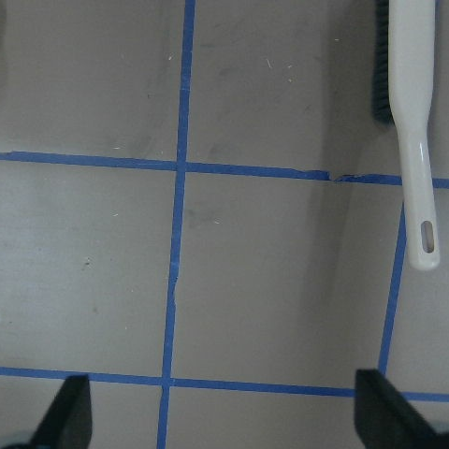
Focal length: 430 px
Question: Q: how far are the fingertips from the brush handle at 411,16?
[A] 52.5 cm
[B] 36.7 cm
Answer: B

